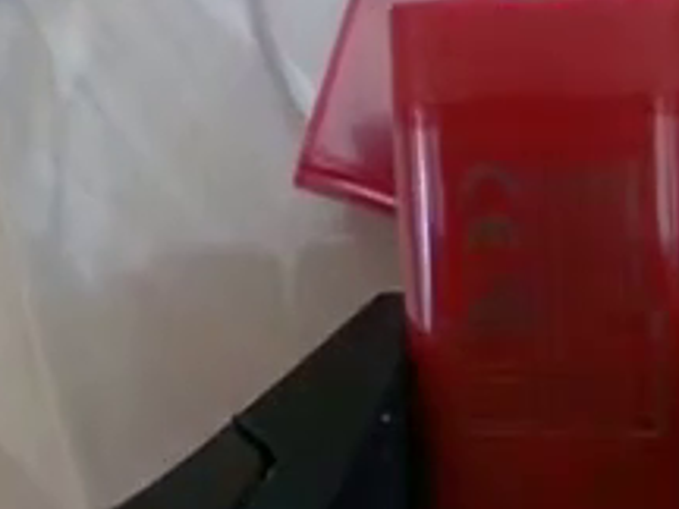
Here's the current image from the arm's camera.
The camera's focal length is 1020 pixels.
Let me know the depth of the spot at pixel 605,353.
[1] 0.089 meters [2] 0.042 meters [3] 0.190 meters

1

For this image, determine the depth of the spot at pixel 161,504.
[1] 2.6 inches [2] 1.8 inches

1

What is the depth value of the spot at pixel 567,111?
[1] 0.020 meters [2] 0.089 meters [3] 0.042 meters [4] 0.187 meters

2

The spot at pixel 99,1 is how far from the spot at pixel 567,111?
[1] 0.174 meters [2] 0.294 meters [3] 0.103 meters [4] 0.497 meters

3

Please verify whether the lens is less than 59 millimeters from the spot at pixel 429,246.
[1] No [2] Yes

1

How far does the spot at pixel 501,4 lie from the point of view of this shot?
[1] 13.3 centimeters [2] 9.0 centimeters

2

